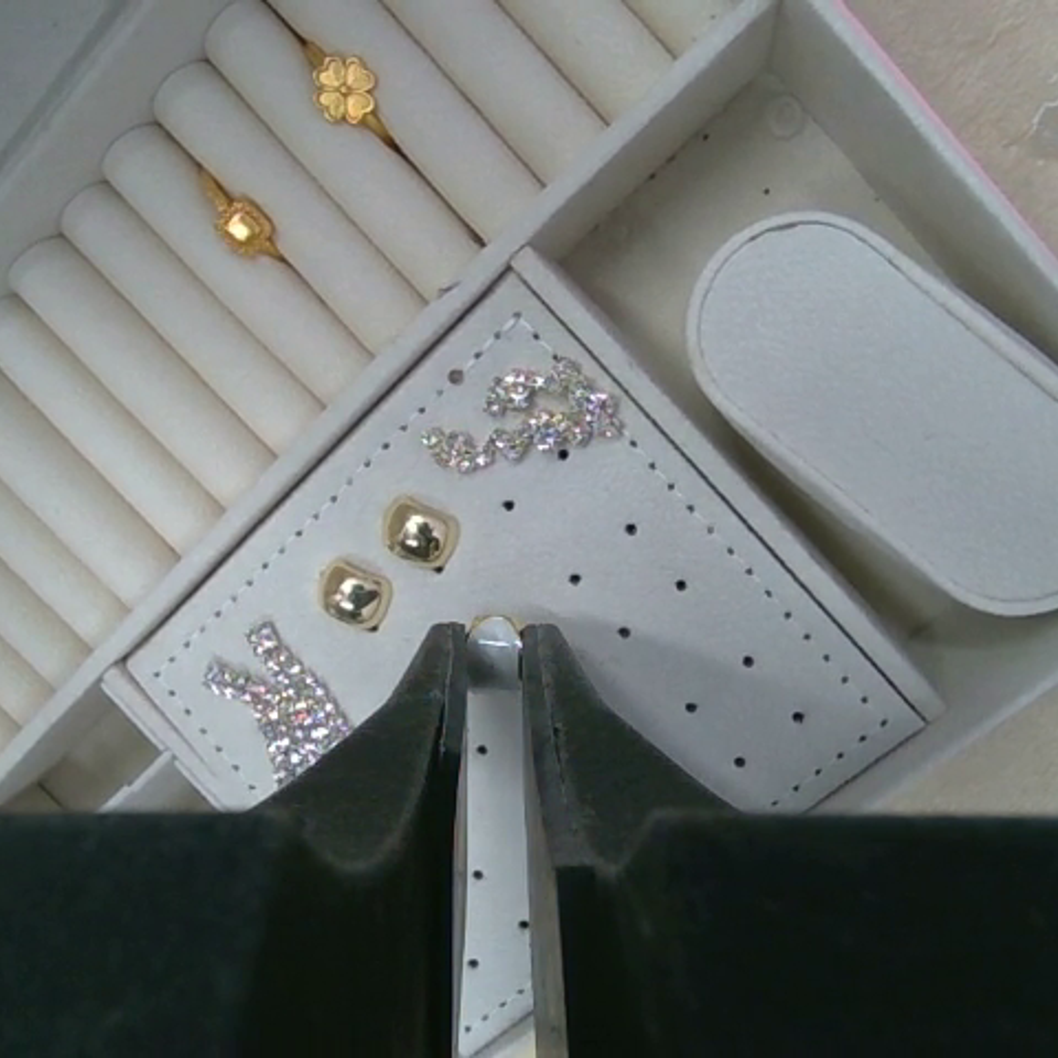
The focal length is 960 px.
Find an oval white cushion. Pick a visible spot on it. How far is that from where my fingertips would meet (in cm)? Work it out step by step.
Where the fingertips would meet: pixel (496, 642), depth ~ 15.0 cm
Oval white cushion: pixel (911, 413), depth ~ 13.3 cm
Ahead = object depth - fingertip depth = 13.3 - 15.0 = -1.7 cm
Right of the fingertips ~ 5.8 cm
Down from the fingertips ~ -3.4 cm
Straight-line distance = sqrt(ahead**2 + right**2 + down**2) = sqrt((-1.7)**2 + 5.8**2 + (-3.4)**2) = 6.9 cm
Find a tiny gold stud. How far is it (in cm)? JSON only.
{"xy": [494, 629], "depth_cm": 15.6}
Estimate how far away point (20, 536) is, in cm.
18.2
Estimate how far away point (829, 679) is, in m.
0.150
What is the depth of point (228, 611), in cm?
17.0
